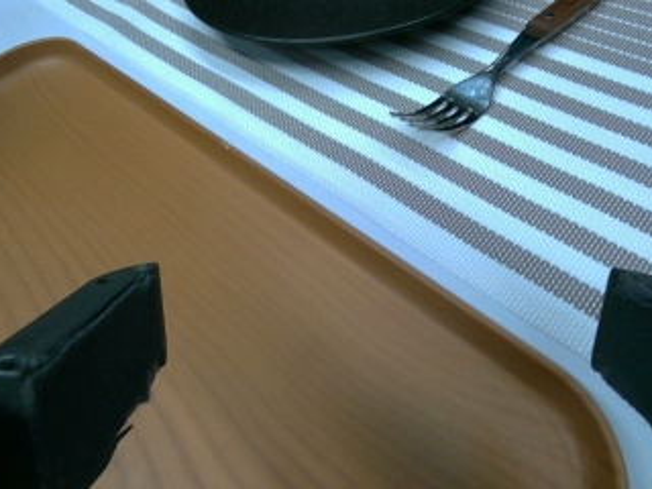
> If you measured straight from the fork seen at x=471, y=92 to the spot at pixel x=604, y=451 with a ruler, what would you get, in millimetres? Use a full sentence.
The 3D distance between the fork seen at x=471, y=92 and the spot at pixel x=604, y=451 comes to 166mm.
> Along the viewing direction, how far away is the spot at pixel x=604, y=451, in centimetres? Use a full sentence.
From the viewpoint of this photo, the spot at pixel x=604, y=451 is 12.1cm away.
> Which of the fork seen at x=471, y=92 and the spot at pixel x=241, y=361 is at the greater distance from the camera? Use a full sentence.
Between the fork seen at x=471, y=92 and the spot at pixel x=241, y=361, the greater distance from the camera belongs to the fork seen at x=471, y=92.
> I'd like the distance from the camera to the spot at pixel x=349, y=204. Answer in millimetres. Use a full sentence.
From the lens, the spot at pixel x=349, y=204 is about 194mm away.
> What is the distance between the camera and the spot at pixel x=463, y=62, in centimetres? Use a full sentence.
The spot at pixel x=463, y=62 has a depth from the camera of 23.7cm.
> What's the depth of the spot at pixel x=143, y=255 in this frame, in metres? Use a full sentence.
From the lens, the spot at pixel x=143, y=255 is about 0.190m away.
